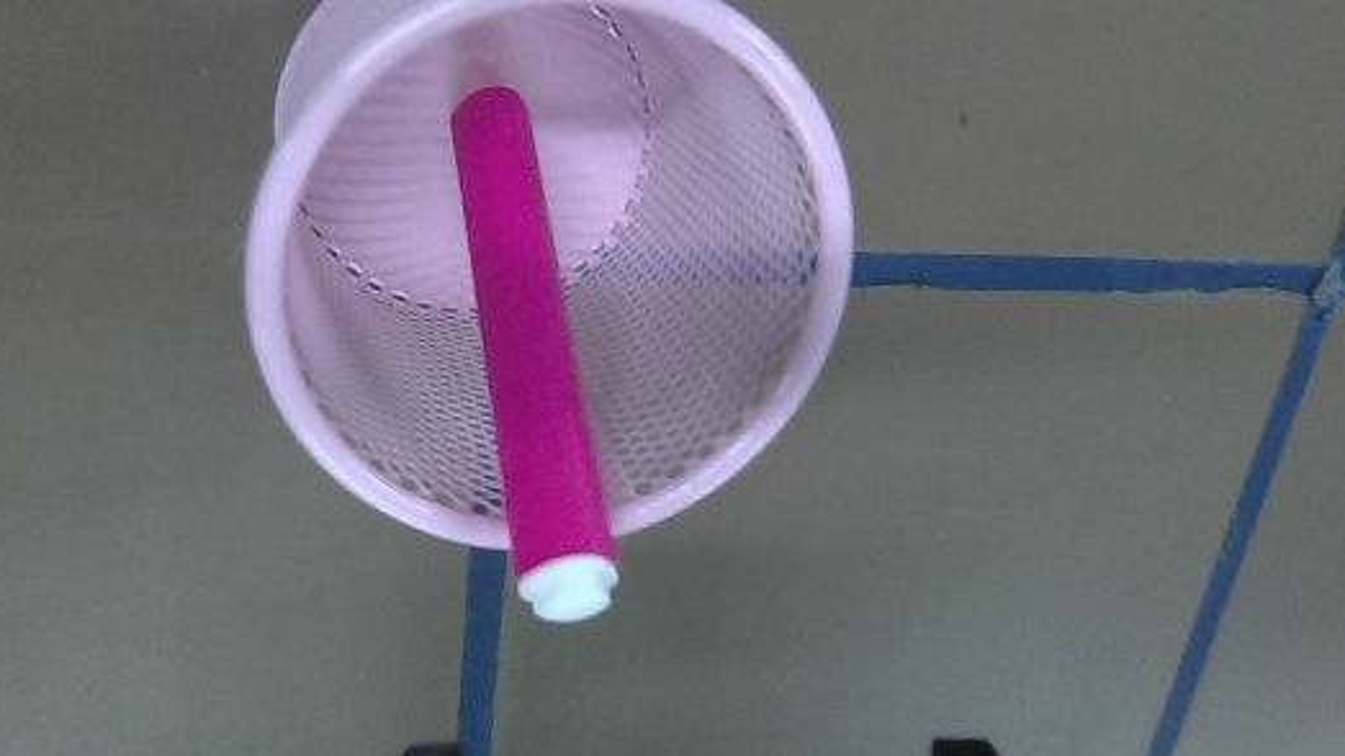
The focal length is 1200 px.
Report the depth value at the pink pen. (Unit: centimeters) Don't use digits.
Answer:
fifteen centimetres
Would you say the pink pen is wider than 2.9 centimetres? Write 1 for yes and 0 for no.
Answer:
0
